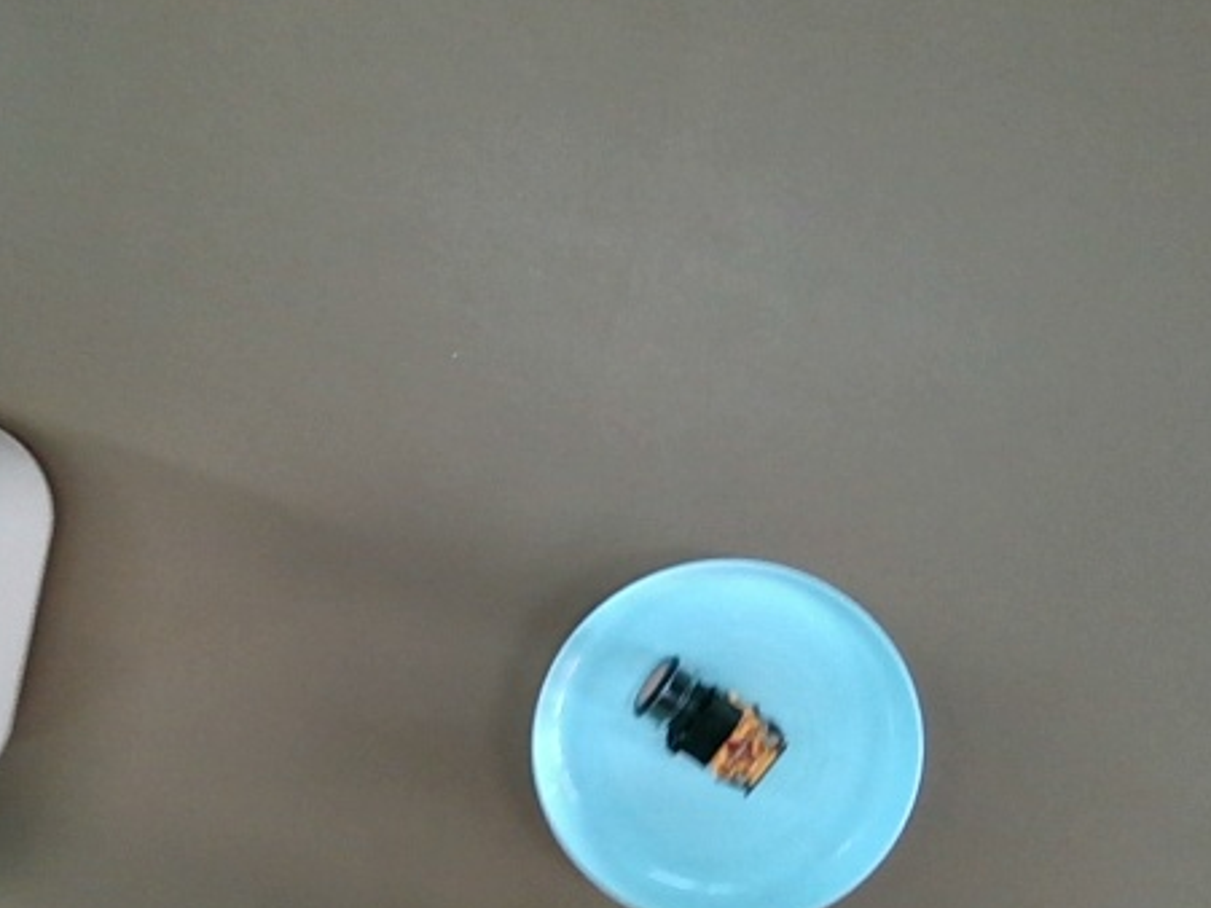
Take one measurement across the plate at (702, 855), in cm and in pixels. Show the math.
True span ≈ 18.5 cm
Opposite edges: (533, 745), (922, 745)
Span in pixels = 922 - 533 = 389 px
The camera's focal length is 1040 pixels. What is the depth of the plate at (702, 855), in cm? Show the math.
Depth = focal length × true span / span in pixels = 1040 × 18.5 / 389 = 49.5 cm
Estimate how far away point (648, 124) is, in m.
0.469
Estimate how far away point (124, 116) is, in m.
0.490
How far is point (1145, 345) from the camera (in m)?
0.464
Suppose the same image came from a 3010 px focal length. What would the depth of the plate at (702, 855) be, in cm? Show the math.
Depth = focal length × true span / span in pixels = 3010 × 18.5 / 389 = 143.1 cm
